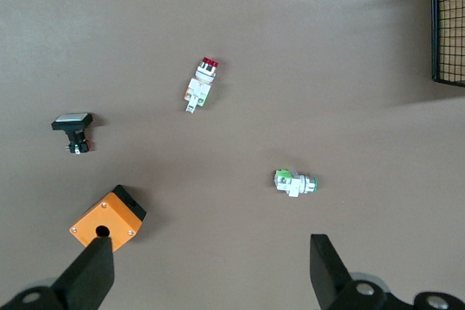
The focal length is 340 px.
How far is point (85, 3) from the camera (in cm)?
49.2
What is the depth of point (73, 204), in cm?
56.6
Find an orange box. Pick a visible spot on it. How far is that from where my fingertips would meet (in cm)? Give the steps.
Where the fingertips would meet: at (213, 243), depth ≈ 16.4 cm
Orange box: at (117, 216), depth ≈ 49.9 cm
Ahead = object depth - fingertip depth = 49.9 - 16.4 = 33.5 cm
Right of the fingertips ≈ -16.5 cm
Down from the fingertips ≈ 8.7 cm
Distance = √(ahead² + right² + down²) = √(33.5² + (-16.5)² + 8.7²) = 38.3 cm
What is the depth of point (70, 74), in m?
0.52
